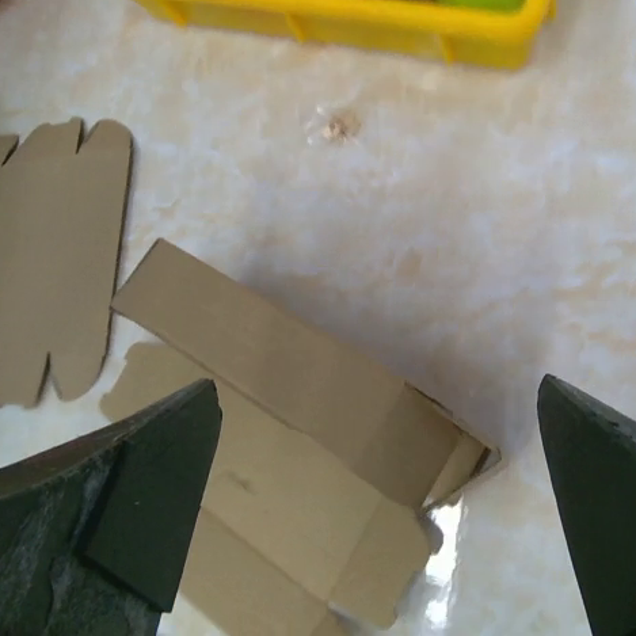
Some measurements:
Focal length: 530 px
Prompt: If a spotlight crossed the photo starting at the left edge, would it light the yellow tray near (425, 29) after or before lighting the centre?
Options: before | after
Response: after

Prompt: If one sentence says the cardboard near (42, 202) is not left of centre and another says the cardboard near (42, 202) is not right of centre, which sentence is wrong, the first or the second?
Options: the second | the first
Response: the first

